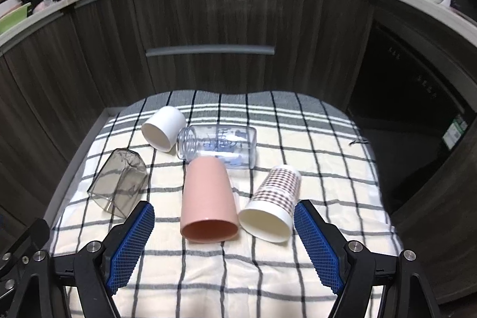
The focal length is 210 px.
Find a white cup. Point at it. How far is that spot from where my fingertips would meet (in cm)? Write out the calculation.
Where the fingertips would meet: pixel (225, 204), depth ≈ 12.9 cm
White cup: pixel (163, 133), depth ≈ 34.1 cm
Forward = object depth - fingertip depth = 34.1 - 12.9 = 21.2 cm
Right of the fingertips ≈ -10.1 cm
Down from the fingertips ≈ -5.8 cm
Distance = sqrt(forward^2 + right^2 + down^2) = sqrt(21.2^2 + (-10.1)^2 + (-5.8)^2) = 24.2 cm
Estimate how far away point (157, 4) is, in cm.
69.6
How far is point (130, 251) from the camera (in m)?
0.082
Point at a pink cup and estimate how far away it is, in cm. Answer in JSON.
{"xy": [209, 201], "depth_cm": 24.0}
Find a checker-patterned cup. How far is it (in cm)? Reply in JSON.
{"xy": [272, 203], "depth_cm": 23.5}
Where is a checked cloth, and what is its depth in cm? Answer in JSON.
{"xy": [221, 282], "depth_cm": 22.8}
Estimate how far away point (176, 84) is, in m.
1.004
